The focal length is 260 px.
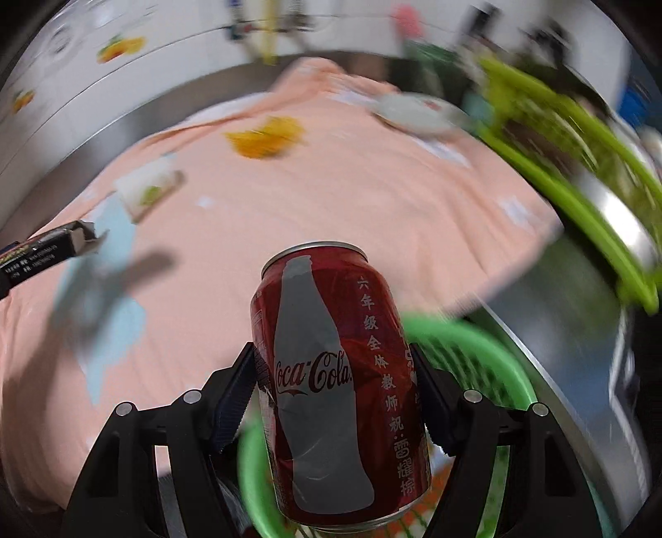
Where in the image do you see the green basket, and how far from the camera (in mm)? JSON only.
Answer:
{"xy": [476, 352], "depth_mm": 205}

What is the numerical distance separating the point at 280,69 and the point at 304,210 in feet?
1.471

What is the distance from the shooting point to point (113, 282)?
0.695ft

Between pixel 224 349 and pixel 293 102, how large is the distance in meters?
0.527

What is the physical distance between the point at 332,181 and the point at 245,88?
1.258ft

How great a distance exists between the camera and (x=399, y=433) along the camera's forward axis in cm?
6.8

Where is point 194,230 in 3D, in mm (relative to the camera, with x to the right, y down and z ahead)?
(-146, -55, 244)

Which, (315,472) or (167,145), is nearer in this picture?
(315,472)

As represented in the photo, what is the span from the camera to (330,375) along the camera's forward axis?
0.074m

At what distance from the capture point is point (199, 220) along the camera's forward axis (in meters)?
0.252

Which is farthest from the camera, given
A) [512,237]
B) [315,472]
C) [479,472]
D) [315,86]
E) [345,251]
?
[315,86]

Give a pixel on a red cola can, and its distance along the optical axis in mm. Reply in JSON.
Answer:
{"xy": [331, 381], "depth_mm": 73}

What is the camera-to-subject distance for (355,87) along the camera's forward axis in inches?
17.44

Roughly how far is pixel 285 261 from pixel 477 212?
236mm

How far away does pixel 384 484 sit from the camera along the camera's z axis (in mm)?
58

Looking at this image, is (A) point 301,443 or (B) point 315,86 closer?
(A) point 301,443

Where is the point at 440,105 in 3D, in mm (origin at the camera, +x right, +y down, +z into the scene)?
(228, -362, 395)

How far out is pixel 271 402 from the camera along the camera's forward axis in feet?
0.255

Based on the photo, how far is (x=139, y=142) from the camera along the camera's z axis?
1.098 feet
